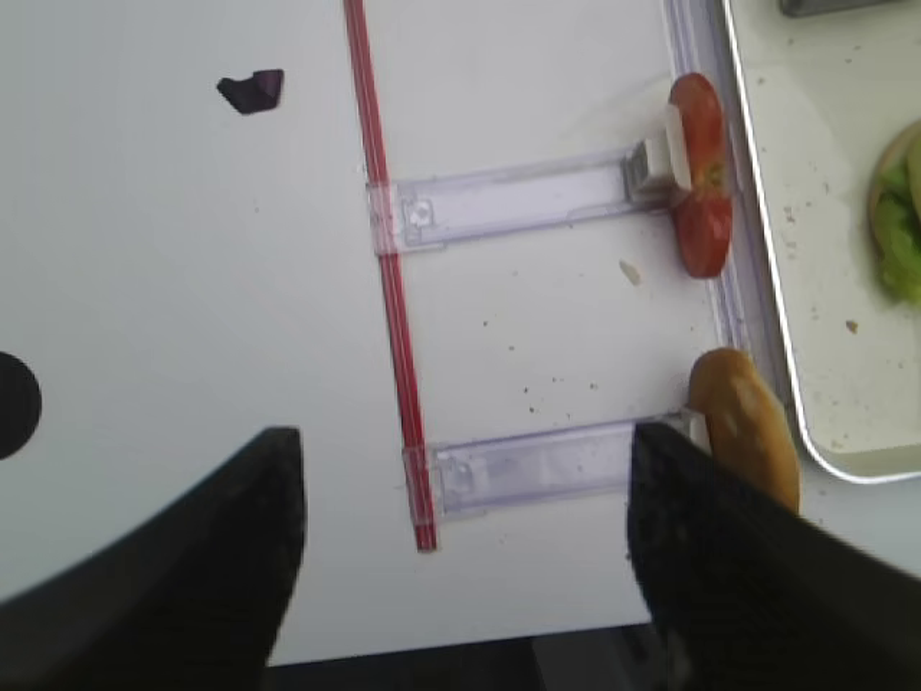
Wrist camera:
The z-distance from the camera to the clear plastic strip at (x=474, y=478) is 0.36m.
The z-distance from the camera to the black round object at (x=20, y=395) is 0.38m.
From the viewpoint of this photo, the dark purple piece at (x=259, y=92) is 0.38m away.
